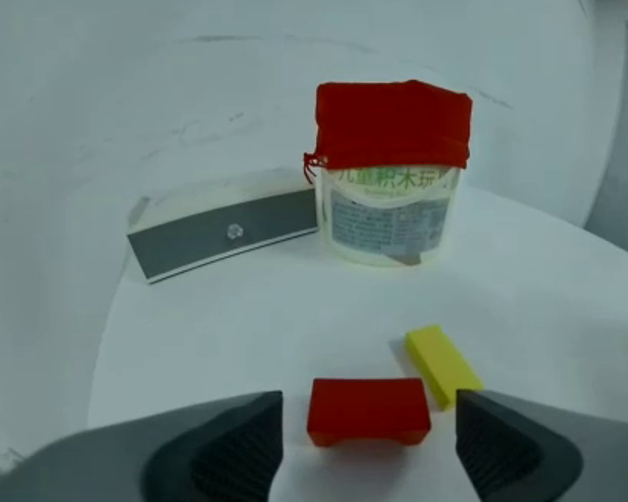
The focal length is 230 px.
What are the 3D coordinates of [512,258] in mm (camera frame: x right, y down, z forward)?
(270, 3, 245)

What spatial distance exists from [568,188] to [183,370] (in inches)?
96.57

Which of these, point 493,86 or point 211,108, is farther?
point 493,86

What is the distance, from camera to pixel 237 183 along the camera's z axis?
14.44 inches

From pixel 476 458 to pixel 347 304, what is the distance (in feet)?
0.529

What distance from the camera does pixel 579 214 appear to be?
1286 millimetres

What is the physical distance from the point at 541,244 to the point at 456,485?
0.405m

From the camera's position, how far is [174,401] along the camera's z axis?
0.134 meters

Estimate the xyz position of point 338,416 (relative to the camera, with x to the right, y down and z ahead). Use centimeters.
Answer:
(0.8, 8.0, 9.5)

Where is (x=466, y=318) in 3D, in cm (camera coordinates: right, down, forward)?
(13.3, 5.8, 16.8)

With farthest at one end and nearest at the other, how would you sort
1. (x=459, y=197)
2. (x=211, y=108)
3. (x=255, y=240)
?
(x=459, y=197) > (x=211, y=108) > (x=255, y=240)

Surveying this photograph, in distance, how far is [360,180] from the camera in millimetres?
222

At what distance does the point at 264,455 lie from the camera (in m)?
0.062

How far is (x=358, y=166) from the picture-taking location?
21.7cm

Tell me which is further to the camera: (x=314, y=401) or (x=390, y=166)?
(x=390, y=166)

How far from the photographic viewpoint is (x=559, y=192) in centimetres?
115.3

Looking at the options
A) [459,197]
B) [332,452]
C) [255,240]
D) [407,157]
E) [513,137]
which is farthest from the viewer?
[513,137]

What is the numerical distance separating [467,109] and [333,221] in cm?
19.2

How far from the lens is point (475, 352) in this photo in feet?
0.445

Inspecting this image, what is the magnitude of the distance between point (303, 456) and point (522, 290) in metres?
0.266

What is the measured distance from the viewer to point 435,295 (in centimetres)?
20.0

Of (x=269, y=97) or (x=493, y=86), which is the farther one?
(x=493, y=86)

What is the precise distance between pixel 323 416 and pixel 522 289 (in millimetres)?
252
